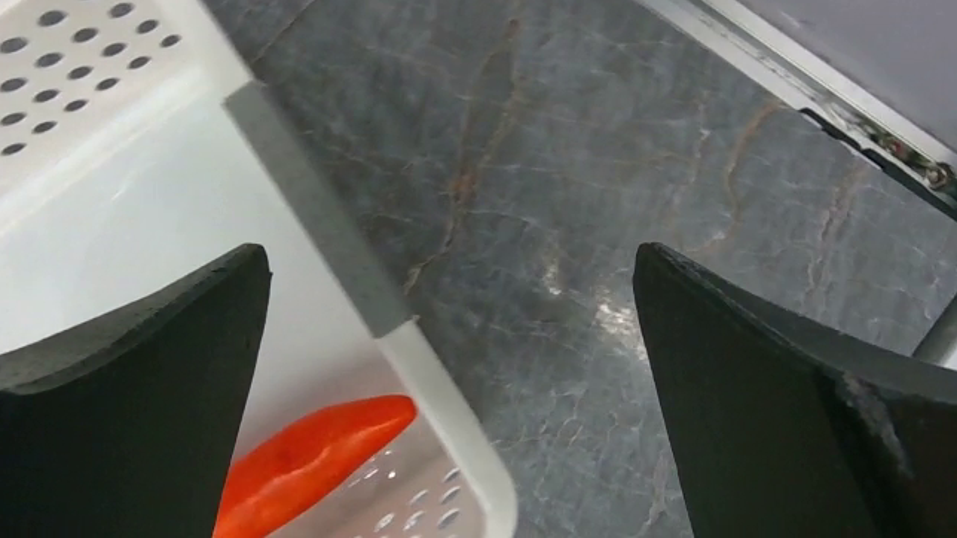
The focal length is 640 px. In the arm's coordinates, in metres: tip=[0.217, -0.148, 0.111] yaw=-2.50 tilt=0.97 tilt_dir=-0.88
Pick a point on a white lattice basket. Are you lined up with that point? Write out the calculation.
White lattice basket: at (64, 155)
Spot straight below the gripper: (473, 247)
Gap right in the image ≈ -0.169 m
Gap up in the image ≈ 0.038 m
Image right, in the arm's axes = (cos(yaw), sin(yaw)) = (cos(-2.50), sin(-2.50)) = (-0.801, -0.598)
Image up, in the arm's axes = (-sin(yaw), cos(yaw)) = (0.598, -0.801)
Move = gap right · image right + gap up · image up = -0.169 · (-0.801, -0.598) + 0.038 · (0.598, -0.801) = (0.158, 0.071) m
Target = tip + move = (0.217, -0.148) + (0.158, 0.071) = (0.375, -0.077) m
Distance to move = √(0.158² + 0.071²) = 0.173 m
Lined up (within 0.02 m)? 0.173 ≥ 0.02, so no
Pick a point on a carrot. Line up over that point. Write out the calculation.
Carrot: at (296, 467)
Spot straight below the gripper: (473, 247)
Gap right in the image ≈ -0.059 m
Gap up in the image ≈ -0.074 m
Image right, in the arm's axes = (cos(yaw), sin(yaw)) = (cos(-2.50), sin(-2.50)) = (-0.801, -0.598)
Image up, in the arm's axes = (-sin(yaw), cos(yaw)) = (0.598, -0.801)
Move = gap right · image right + gap up · image up = -0.059 · (-0.801, -0.598) + (-0.074) · (0.598, -0.801) = (0.003, 0.095) m
Target = tip + move = (0.217, -0.148) + (0.003, 0.095) = (0.220, -0.053) m
Distance to move = √(0.003² + 0.095²) = 0.095 m
Already lined up (within 0.02 m)? 0.095 ≥ 0.02, so no
